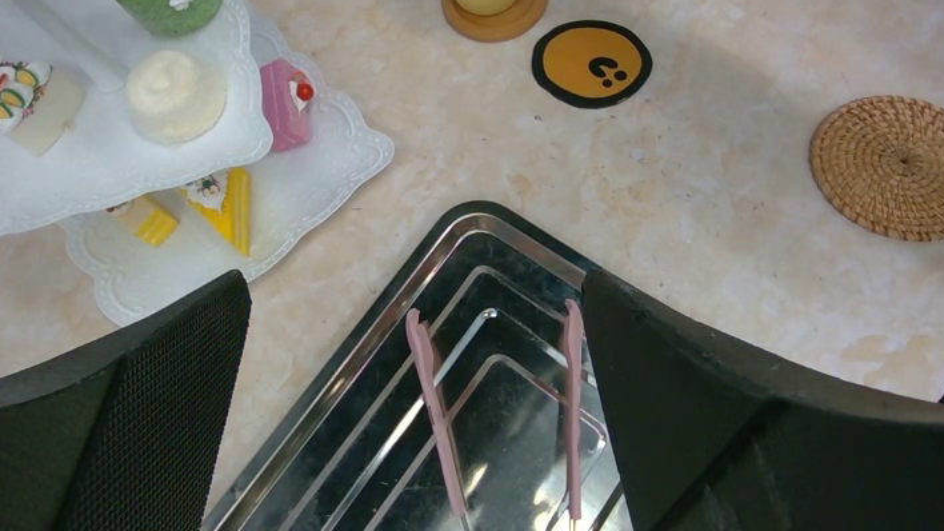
- the wooden coaster at pixel x=890, y=144 horizontal offset from tool tip (centimetres): right 32.5
